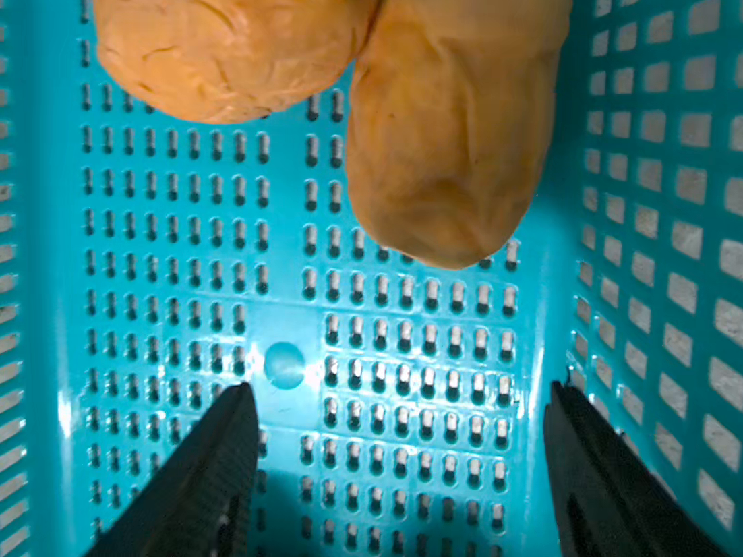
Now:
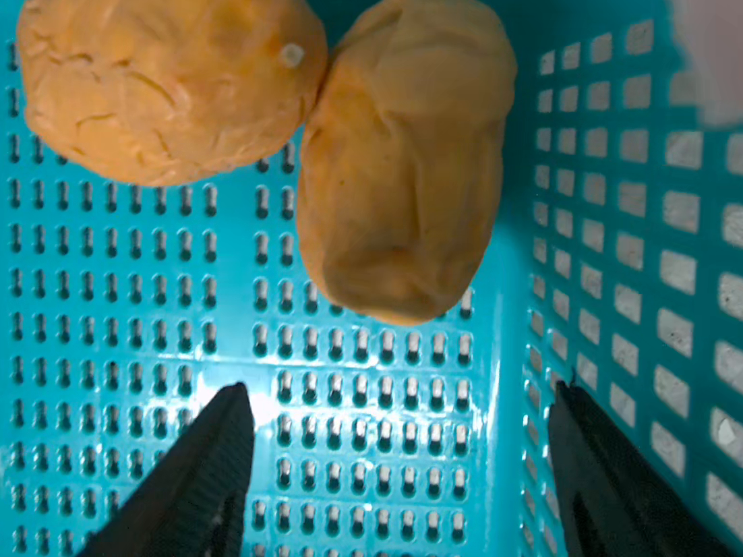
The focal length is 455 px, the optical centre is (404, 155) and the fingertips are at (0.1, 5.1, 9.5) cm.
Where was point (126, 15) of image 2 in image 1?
out of view
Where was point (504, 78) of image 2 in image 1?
[559, 8]
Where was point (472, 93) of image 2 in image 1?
[526, 21]
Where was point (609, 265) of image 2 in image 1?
[667, 205]
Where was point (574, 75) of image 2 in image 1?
[634, 11]
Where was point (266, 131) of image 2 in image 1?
[319, 63]
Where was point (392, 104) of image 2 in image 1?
[443, 30]
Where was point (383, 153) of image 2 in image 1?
[434, 81]
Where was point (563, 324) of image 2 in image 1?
[614, 272]
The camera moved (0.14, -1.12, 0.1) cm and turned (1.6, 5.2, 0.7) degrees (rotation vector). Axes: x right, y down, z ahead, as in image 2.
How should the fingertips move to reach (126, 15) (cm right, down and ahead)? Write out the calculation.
Same point in image 1: out of view, so can't triangulate
Estimated depth ≈ 9.7 cm
Right of the camera ≈ -6.0 cm
Down from the camera ≈ -2.8 cm
Offset = (right, down, depth) - fingertips = (-6.0, -2.8, 9.7) - (0.1, 5.1, 9.5) = (-6.1, -7.9, 0.2) cm
Between the fingers? no
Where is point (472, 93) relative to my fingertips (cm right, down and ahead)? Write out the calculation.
Same point in image 1: (526, 21)
Lens distortion: small, but non-square pixels can throw off triangulation
Estimated depth ≈ 10.8 cm
Right of the camera = (x - centre x) × depth / focal length = (472 - 404) × 10.8 / 455 = 1.6 cm
Down from the camera = (y - centre y) × depth / focal length = (93 - 155) × 10.8 / 455 = -1.5 cm
Offset = (right, down, depth) - fingertips = (1.6, -1.5, 10.8) - (0.1, 5.1, 9.5) = (1.5, -6.6, 1.3) cm
Between the fingers? no
